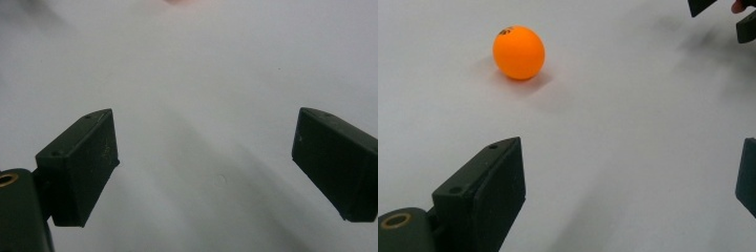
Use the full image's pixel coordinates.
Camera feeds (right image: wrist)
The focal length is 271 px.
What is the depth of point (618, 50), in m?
0.289
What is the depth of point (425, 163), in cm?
16.2
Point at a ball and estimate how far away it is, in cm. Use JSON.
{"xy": [519, 52], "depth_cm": 20.0}
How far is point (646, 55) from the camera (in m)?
0.294
